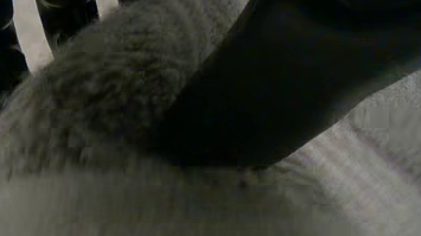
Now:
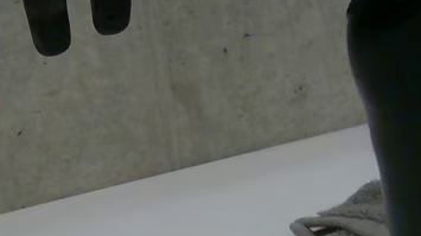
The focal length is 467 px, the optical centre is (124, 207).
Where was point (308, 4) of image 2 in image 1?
out of view
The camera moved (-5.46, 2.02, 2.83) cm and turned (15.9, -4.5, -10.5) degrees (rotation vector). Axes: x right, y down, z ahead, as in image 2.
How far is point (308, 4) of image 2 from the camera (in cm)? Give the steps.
Same point in image 1: out of view, so can't triangulate
Depth ≈ 67.6 cm
